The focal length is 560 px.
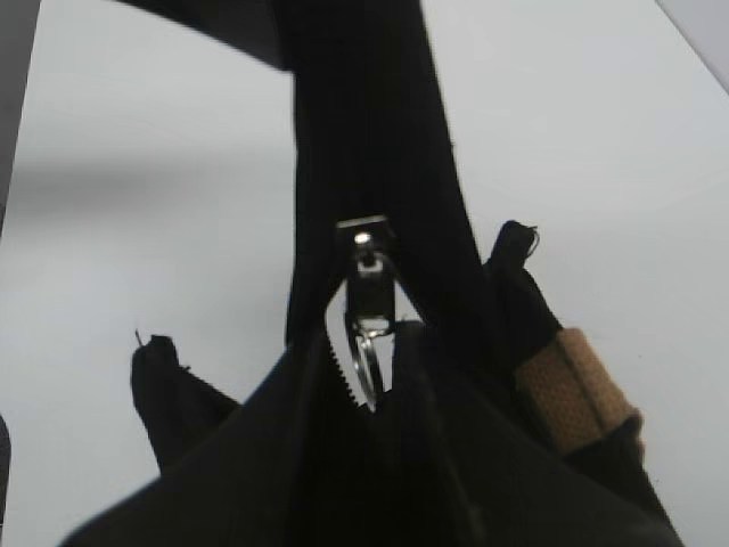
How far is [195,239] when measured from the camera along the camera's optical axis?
36.7cm

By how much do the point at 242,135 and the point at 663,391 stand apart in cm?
32.6

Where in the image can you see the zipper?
[365, 274]

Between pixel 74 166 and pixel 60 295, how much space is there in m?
0.107

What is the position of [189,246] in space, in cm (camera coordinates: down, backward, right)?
(-0.4, -36.4, -11.5)

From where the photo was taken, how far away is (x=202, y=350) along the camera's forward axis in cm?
32.5

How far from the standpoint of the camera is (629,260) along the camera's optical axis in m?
0.367

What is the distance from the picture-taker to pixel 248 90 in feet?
1.472

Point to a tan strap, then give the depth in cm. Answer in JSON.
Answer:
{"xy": [574, 383], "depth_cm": 16.9}

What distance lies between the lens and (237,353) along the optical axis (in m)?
0.324

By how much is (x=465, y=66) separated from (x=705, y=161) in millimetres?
197

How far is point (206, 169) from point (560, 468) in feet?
1.216

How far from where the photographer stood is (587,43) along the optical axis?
19.30 inches

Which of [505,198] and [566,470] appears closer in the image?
[566,470]

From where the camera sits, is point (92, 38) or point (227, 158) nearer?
point (227, 158)

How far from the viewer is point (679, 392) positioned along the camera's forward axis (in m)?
0.318

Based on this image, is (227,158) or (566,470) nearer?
(566,470)

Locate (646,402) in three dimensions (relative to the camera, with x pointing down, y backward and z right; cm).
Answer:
(8.4, -31.4, 15.6)

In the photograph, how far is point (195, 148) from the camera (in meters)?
0.413
